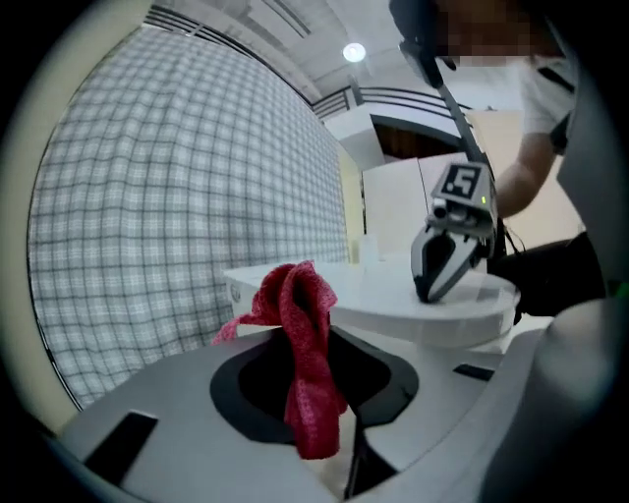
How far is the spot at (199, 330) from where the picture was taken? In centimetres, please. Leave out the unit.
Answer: 38.2
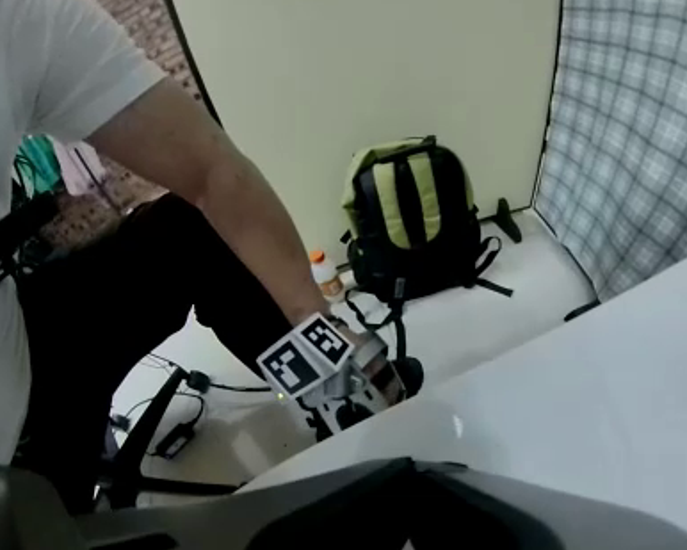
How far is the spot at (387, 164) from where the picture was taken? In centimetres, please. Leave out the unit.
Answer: 51.3
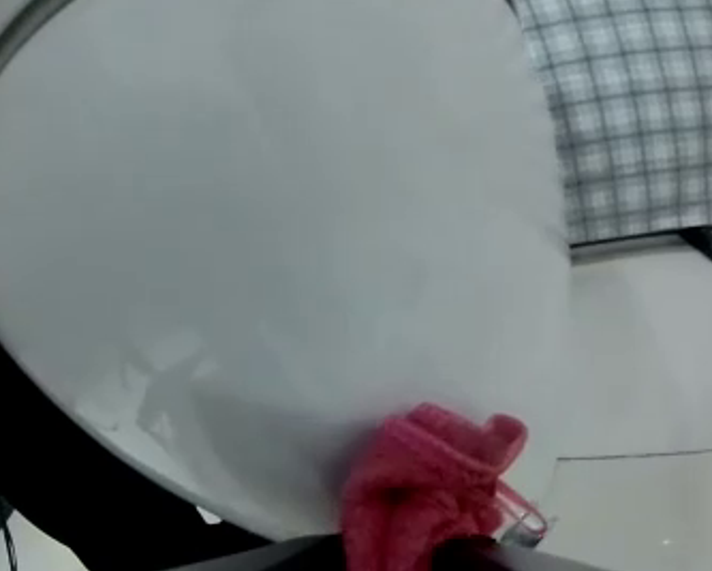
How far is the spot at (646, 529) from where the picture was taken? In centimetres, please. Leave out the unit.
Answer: 18.2
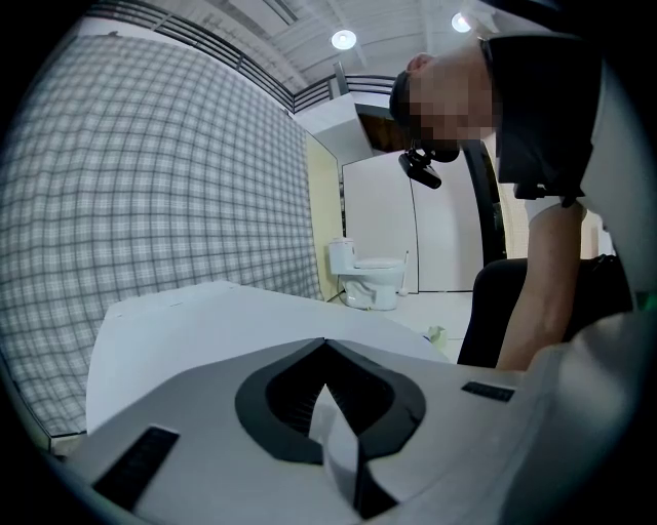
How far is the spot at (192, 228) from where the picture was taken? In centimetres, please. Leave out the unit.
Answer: 48.3
